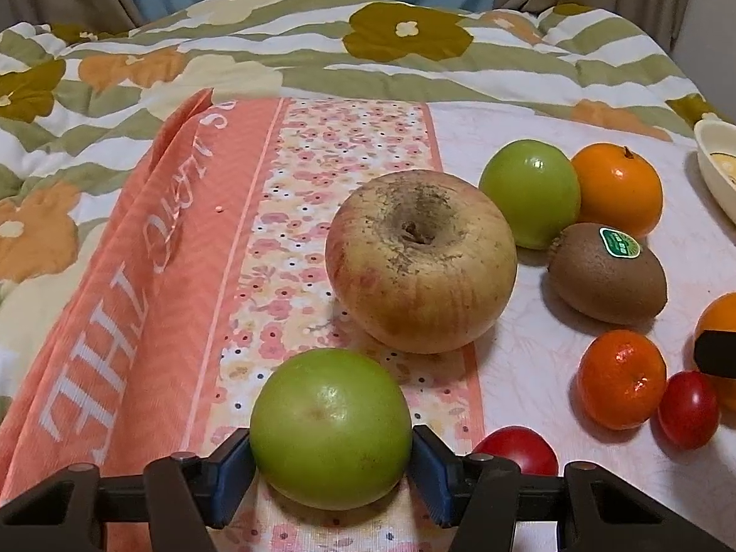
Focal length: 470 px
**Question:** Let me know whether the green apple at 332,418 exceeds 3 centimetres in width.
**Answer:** Yes

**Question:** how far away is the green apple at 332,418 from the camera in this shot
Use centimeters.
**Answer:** Somewhere near 12.6 centimetres.

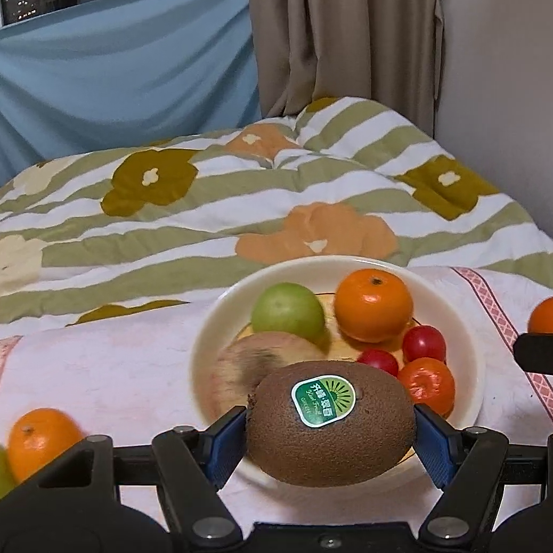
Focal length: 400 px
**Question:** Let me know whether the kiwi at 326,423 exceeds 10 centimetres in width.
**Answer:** No

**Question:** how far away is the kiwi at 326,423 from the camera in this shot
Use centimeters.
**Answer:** Somewhere near 12.0 centimetres.

